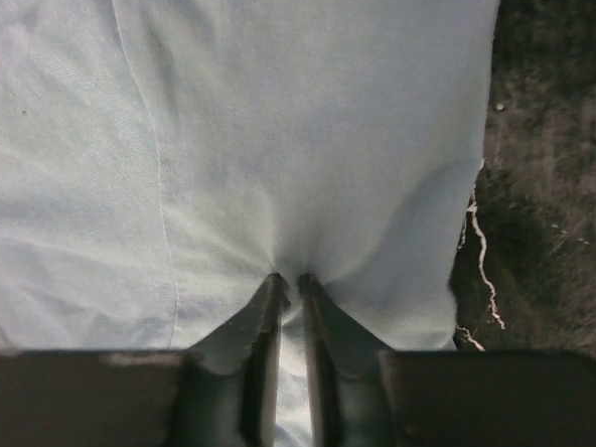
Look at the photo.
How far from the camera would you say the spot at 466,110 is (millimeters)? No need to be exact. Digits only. 117
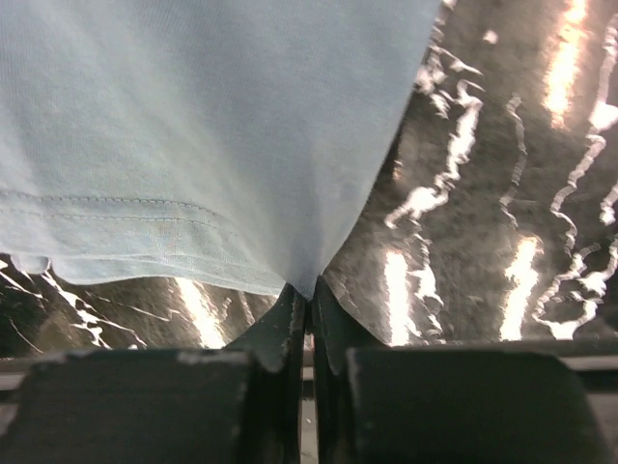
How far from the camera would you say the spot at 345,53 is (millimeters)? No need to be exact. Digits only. 104
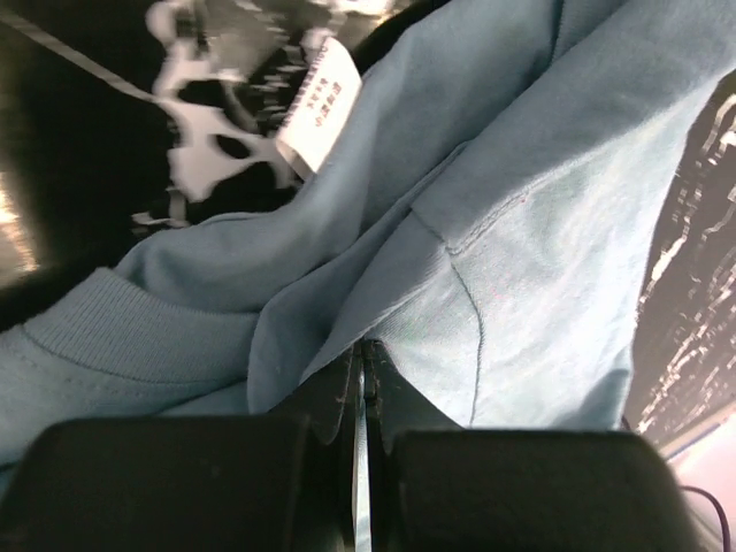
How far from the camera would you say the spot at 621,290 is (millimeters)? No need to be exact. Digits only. 216
